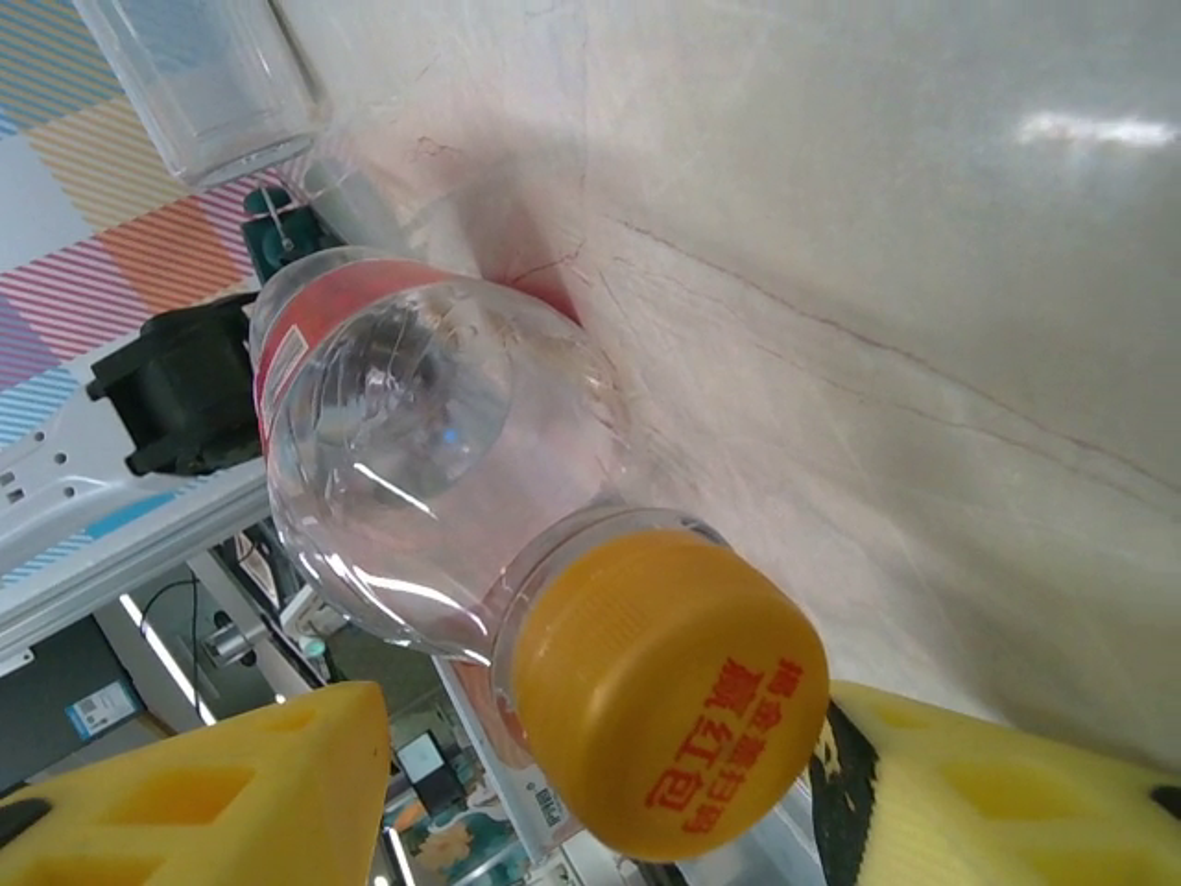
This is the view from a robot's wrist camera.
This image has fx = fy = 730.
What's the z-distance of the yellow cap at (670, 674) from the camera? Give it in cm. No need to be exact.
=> 6 cm
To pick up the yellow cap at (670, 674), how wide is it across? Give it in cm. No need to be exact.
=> 3 cm
